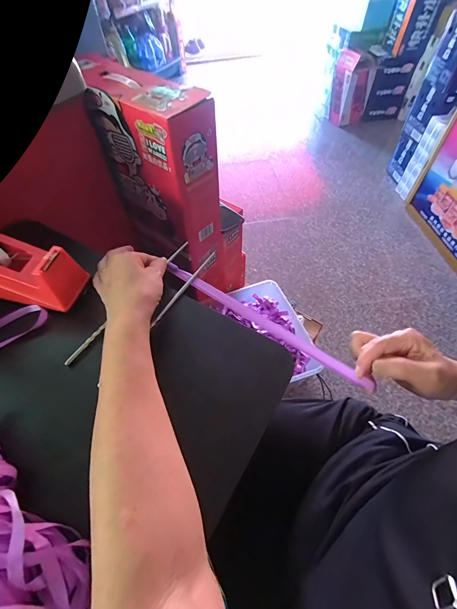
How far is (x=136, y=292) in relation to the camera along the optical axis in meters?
0.304

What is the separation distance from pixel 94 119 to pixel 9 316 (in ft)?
1.308

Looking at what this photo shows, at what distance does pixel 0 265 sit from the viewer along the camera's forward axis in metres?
0.334

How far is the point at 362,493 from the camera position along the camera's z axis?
32.2 cm

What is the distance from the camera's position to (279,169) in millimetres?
2006

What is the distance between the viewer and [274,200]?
1772mm

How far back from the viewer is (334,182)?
74.87 inches

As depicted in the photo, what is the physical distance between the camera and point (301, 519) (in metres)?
0.347

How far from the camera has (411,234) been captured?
1599 mm

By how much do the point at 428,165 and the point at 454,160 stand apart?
121mm

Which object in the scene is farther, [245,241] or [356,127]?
[356,127]

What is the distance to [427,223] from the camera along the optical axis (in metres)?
1.569

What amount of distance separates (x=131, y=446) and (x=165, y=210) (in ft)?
1.561

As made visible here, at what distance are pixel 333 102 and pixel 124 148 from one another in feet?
8.196

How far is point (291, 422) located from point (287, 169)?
1.948 meters

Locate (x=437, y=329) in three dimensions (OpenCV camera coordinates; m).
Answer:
(0.889, 0.106, 1.225)

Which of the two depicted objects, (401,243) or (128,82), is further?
(401,243)

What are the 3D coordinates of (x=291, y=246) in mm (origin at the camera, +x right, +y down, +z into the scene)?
(336, -311, 1539)

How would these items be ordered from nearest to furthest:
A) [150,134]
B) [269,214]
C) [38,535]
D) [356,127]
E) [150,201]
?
[38,535] → [150,134] → [150,201] → [269,214] → [356,127]

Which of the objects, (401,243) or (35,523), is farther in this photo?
(401,243)

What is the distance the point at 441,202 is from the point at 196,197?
148.8 cm

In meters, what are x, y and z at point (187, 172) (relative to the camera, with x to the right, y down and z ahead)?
(-0.071, -0.229, 0.500)

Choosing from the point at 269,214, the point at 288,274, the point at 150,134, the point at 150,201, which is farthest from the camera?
the point at 269,214
